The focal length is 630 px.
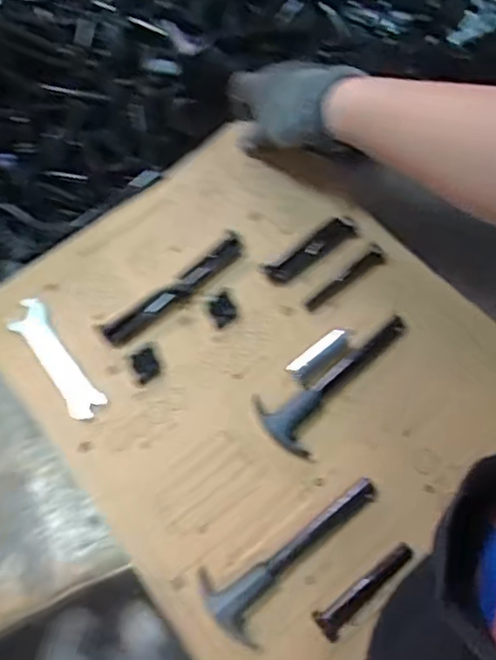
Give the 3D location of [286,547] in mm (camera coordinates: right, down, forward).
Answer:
(26, 144, 417)

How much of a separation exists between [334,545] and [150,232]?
0.29 meters

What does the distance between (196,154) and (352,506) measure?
0.33 meters

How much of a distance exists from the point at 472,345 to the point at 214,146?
280mm

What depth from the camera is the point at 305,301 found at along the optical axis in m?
0.49

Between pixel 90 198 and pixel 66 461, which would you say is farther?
pixel 90 198

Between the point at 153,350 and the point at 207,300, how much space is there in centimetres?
5.6

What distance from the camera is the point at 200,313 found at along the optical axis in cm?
49.3

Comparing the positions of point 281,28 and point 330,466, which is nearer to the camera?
point 330,466

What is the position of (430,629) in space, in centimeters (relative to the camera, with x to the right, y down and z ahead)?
(8.1, 13.3, 27.4)

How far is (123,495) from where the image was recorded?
1.447ft

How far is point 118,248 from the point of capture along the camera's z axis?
532 mm

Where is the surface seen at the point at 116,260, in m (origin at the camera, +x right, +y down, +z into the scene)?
(-0.108, -0.057, 0.527)

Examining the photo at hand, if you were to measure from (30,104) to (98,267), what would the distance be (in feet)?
0.52

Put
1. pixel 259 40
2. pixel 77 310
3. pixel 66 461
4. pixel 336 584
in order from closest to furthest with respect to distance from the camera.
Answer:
pixel 336 584 < pixel 66 461 < pixel 77 310 < pixel 259 40

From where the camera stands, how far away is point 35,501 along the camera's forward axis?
1.505 feet

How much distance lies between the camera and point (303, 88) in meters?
0.47

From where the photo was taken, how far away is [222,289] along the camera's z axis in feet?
1.63

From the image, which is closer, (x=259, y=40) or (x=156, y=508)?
(x=156, y=508)

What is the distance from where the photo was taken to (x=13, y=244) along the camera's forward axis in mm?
552

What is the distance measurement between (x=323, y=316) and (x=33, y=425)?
23.2 cm

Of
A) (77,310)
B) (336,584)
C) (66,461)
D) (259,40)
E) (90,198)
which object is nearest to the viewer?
(336,584)

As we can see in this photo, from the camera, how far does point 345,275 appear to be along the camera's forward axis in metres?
0.49
